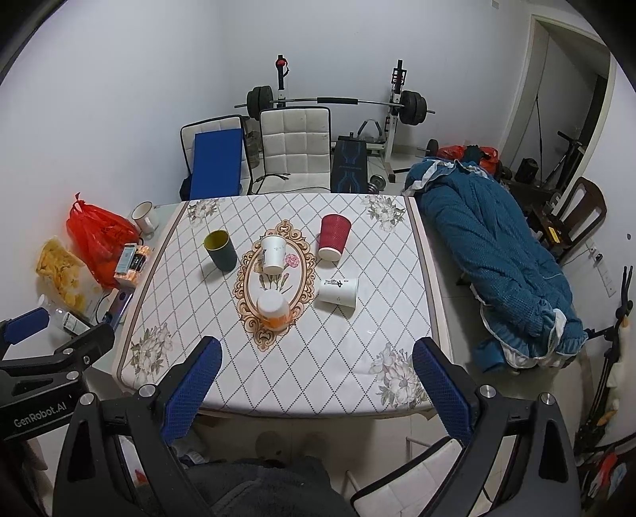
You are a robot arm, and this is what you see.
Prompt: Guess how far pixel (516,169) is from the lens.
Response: about 222.1 cm

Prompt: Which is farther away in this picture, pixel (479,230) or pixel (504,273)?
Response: pixel (479,230)

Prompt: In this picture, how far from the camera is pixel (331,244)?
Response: about 64.1 cm

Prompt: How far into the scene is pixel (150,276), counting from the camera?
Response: about 66.7 cm

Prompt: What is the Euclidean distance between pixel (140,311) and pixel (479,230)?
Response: about 166.9 cm

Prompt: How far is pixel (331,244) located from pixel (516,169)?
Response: about 329.8 cm

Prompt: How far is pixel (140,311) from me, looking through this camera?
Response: about 59.7 cm

